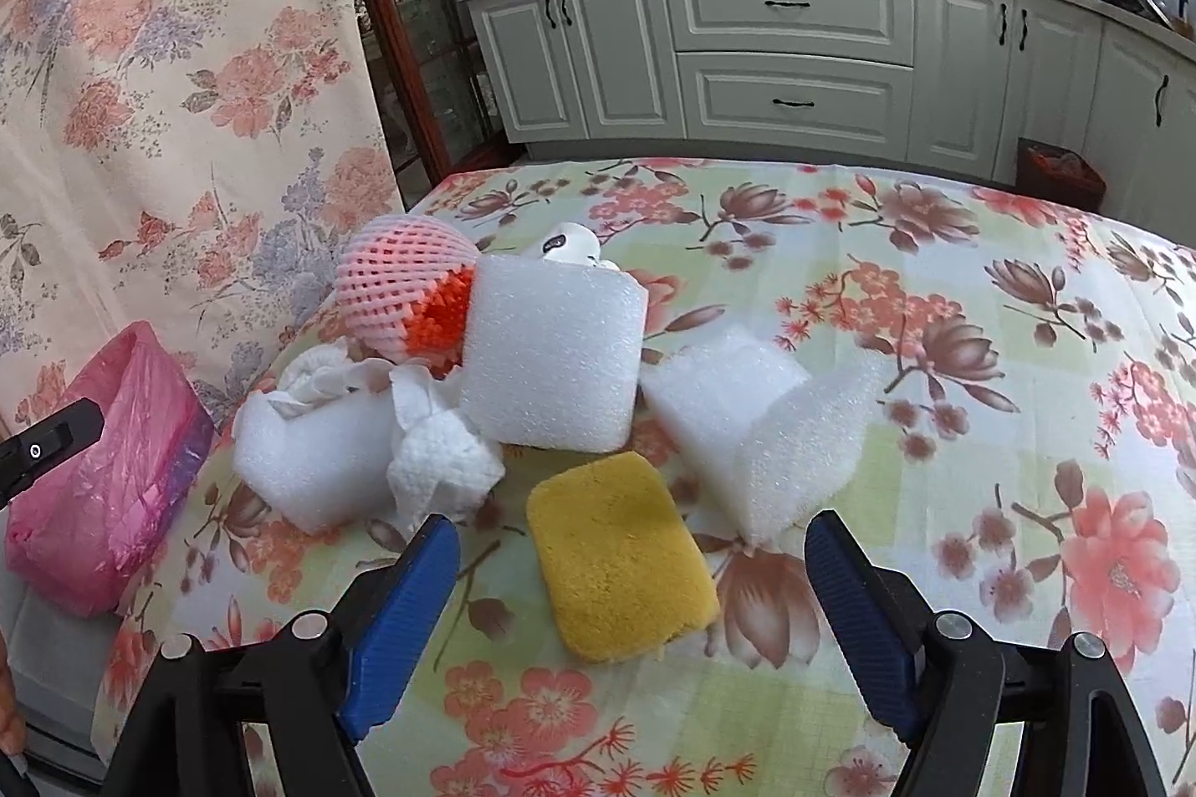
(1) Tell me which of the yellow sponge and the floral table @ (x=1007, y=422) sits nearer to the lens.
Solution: yellow sponge
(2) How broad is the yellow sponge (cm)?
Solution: 4.9
